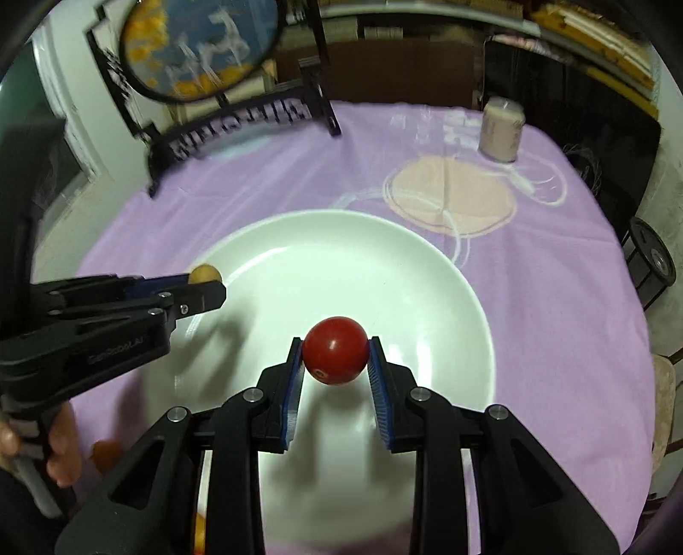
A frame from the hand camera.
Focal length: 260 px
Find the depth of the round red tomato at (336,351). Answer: 10.8 cm
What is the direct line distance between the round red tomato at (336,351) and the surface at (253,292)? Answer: 13.9 cm
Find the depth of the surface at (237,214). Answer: 30.5 cm
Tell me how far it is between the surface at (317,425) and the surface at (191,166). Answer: 51.0 cm
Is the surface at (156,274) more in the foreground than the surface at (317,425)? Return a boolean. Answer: false
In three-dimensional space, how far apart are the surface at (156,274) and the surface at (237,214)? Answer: 12.9 cm
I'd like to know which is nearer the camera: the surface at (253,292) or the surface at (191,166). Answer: the surface at (253,292)
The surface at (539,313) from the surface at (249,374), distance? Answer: 24.5 cm
